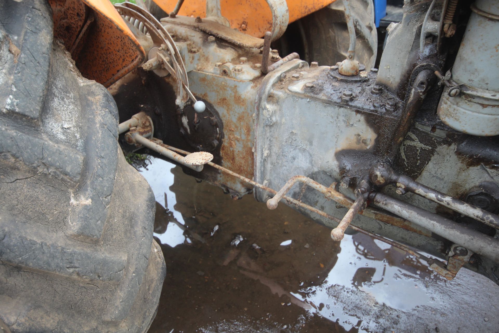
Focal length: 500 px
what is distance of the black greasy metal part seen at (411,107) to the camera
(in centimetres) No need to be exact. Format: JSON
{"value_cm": 121}
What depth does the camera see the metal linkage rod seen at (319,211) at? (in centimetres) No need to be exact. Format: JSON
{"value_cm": 140}
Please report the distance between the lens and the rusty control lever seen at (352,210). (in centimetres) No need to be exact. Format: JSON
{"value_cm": 125}
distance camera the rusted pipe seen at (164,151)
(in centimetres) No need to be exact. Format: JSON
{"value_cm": 157}
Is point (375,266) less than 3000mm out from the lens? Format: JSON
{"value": true}
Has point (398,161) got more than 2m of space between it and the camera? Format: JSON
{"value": false}
